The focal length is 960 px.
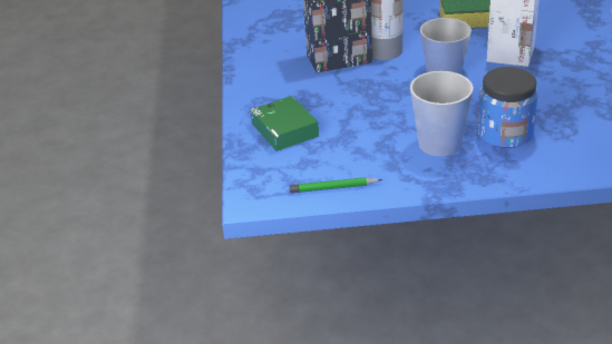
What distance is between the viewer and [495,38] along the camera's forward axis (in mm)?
1528

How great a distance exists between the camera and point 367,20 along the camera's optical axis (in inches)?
60.10

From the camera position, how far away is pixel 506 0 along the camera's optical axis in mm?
1482

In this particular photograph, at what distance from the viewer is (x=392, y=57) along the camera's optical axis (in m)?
1.581

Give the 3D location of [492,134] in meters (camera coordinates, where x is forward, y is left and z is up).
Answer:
(1.356, -0.266, 0.054)

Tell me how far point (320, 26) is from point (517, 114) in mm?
363

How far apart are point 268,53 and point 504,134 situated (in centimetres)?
46.4

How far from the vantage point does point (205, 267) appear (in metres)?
2.194

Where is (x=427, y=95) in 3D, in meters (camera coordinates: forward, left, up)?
(1.372, -0.175, 0.111)

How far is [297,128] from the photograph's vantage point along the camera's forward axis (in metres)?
1.389

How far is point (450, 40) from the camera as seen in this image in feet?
5.049

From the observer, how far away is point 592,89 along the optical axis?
1475 millimetres

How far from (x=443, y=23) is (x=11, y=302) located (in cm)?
119.0

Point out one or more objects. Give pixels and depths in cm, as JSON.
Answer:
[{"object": "box", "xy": [284, 123], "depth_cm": 140.2}, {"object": "cup", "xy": [442, 50], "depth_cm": 147.6}]
